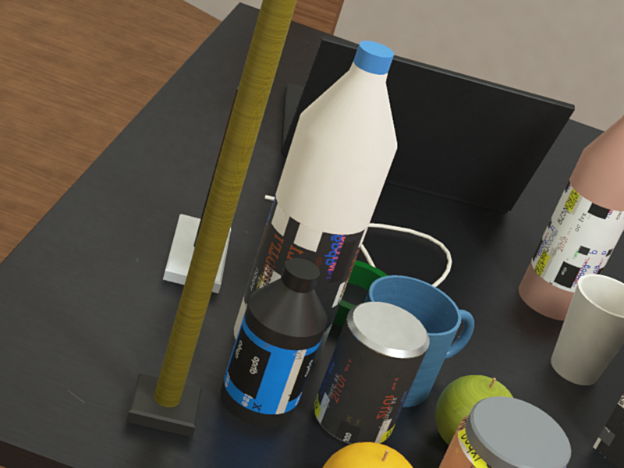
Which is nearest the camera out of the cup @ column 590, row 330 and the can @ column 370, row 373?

The can

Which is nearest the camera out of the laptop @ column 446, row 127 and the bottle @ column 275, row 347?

The bottle

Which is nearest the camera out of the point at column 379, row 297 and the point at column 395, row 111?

The point at column 379, row 297

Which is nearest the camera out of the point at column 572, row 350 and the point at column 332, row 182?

The point at column 332, row 182

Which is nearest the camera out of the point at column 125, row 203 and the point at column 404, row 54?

The point at column 125, row 203

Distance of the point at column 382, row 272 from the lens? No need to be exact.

~1163 millimeters

